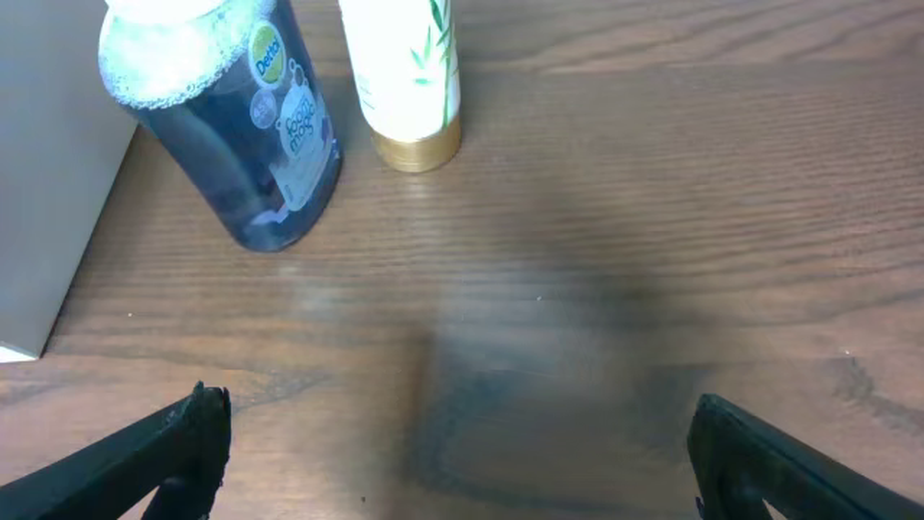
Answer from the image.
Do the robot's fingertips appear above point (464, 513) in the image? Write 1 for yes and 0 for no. 1
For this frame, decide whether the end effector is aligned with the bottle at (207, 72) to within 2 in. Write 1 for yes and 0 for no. 0
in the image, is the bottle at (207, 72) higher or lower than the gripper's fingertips higher
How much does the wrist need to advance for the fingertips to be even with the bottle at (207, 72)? 9.0 cm
